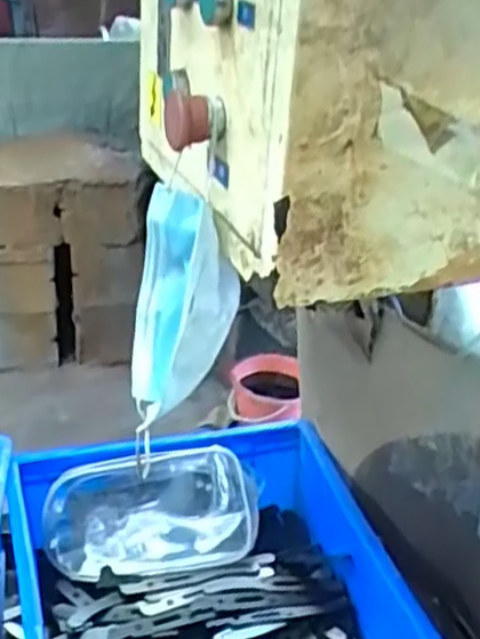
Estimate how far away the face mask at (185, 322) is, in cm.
57.8
